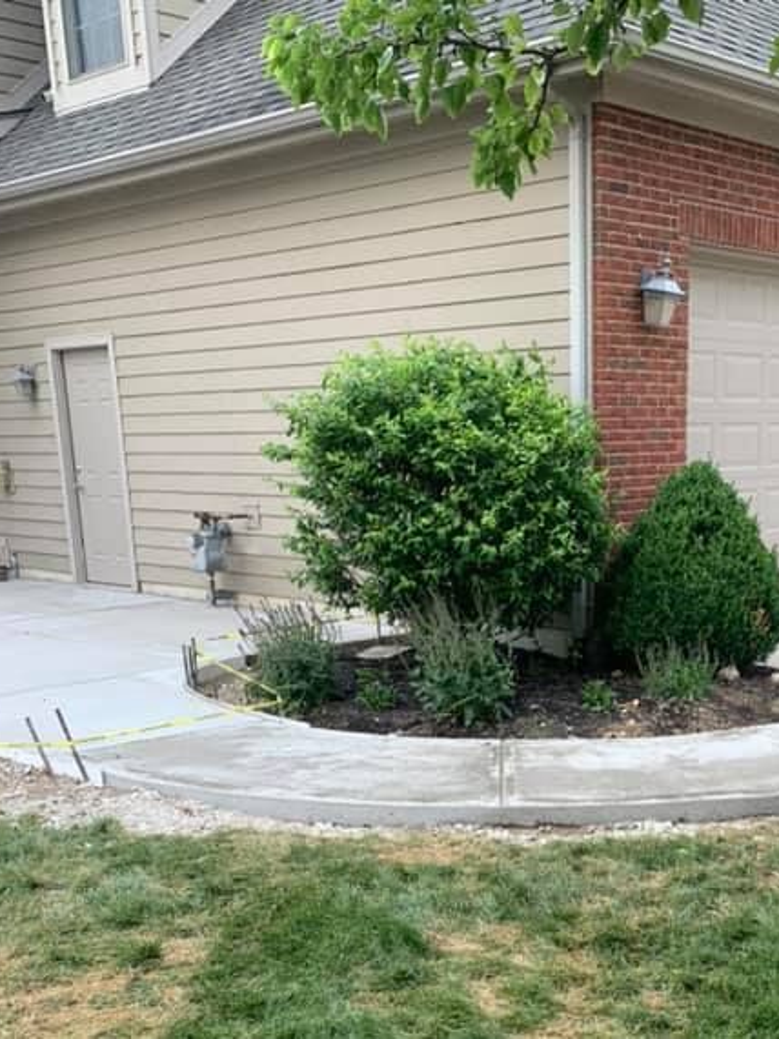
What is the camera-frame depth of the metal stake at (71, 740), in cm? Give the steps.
Opposite edges: (55, 706), (87, 783)
Actual span across the view: about 37.0 cm
Span in pixels = sqrt((87 - 55)^2 + (783 - 706)^2) = 83 px
Focal length: about 990 px
Depth = focal length * actual span / span in pixels = 990 * 37.0 / 83 = 441.3 cm
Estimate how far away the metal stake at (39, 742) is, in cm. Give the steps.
Opposite edges: (26, 716), (51, 775)
Actual span across the view: about 28.0 cm
Span in pixels = sqrt((51 - 26)^2 + (775 - 716)^2) = 64 px
Depth = focal length * actual span / span in pixels = 990 * 28.0 / 64 = 433.1 cm
